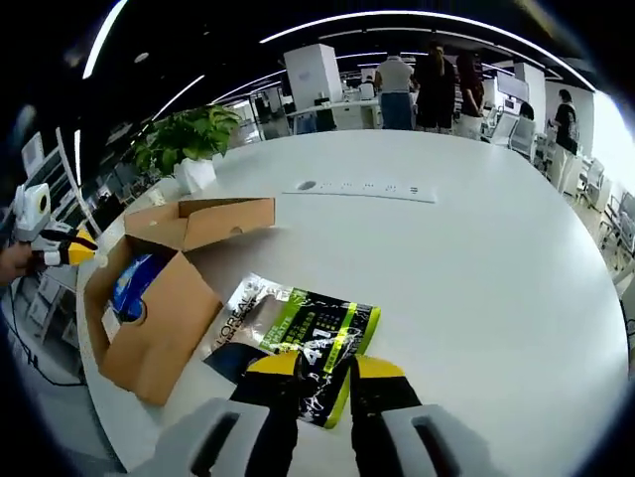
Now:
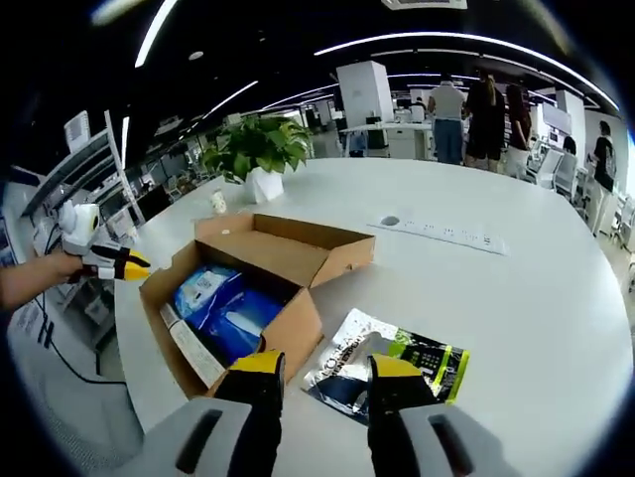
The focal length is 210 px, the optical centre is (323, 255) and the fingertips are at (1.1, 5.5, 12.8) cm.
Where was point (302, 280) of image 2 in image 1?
[178, 245]
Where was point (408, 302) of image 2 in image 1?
[309, 261]
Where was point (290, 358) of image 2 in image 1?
[183, 327]
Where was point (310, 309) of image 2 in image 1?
[191, 274]
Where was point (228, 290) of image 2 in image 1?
[143, 272]
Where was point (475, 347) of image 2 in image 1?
[390, 303]
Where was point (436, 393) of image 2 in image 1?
[335, 359]
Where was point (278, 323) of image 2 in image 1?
[156, 289]
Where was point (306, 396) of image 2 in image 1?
[204, 365]
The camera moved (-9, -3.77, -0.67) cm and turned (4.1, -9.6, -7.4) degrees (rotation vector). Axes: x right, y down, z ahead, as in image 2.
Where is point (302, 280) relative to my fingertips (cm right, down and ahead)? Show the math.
Same point in image 1: (178, 245)
Lens distortion: too large to triangulate
Depth ≈ 20.6 cm
Right of the camera = (x - centre x) · depth / focal length = (302 - 323) · 20.6 / 210 = -2.1 cm
Down from the camera = (y - centre y) · depth / focal length = (280 - 255) · 20.6 / 210 = 2.5 cm
From the fingertips = (right, down, depth) - fingertips = (-2.1, 2.5, 20.6) - (1.1, 5.5, 12.8) = (-3.2, -3.0, 7.8) cm
Would the fingertips close on that exact spot? no
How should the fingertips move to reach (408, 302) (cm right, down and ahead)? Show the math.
Same point in image 1: (309, 261)
Lens distortion: too large to triangulate
Depth ≈ 26.1 cm
Right of the camera ≈ 11.3 cm
Down from the camera ≈ 6.3 cm
From the fingertips = (right, down, depth) - fingertips = (11.3, 6.3, 26.1) - (1.1, 5.5, 12.8) = (10.2, 0.8, 13.3) cm
Would the fingertips close on that exact spot? no
